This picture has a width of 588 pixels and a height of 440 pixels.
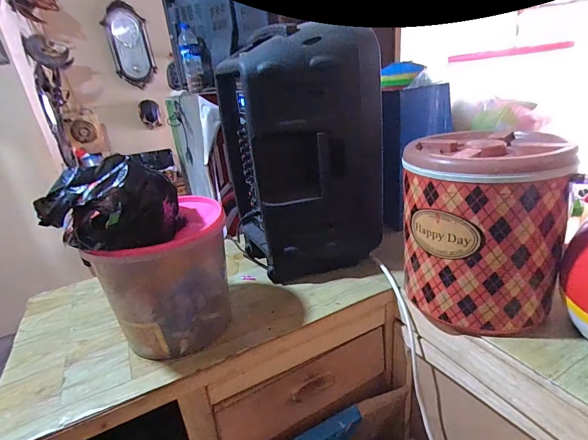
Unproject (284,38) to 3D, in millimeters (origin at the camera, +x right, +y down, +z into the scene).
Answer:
(-18, -369, 712)

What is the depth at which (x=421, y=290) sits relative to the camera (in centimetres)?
67.9

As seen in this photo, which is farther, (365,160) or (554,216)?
(365,160)

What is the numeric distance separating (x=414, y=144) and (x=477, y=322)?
348 mm

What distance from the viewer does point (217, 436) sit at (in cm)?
67.9

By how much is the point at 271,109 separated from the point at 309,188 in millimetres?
187

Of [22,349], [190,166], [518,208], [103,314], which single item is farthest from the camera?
[190,166]

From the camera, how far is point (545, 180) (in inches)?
20.33

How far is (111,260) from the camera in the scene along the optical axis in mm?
580

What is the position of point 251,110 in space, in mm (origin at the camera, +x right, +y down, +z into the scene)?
(-91, -232, 741)

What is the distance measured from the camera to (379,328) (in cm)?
82.4

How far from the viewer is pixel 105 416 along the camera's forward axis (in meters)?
0.571

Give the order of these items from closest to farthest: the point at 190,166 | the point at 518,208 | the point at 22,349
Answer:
the point at 518,208, the point at 22,349, the point at 190,166

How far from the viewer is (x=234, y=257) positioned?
1.025 meters

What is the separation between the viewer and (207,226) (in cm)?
64.7

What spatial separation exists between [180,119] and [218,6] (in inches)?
17.86

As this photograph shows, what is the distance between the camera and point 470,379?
671 mm

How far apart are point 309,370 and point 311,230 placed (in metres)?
0.303

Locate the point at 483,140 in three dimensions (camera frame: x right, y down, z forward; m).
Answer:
(0.356, -0.149, 0.660)

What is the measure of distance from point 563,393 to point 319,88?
25.75 inches

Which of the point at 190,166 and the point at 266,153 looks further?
the point at 190,166

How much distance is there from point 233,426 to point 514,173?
0.676m

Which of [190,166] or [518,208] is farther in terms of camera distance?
[190,166]
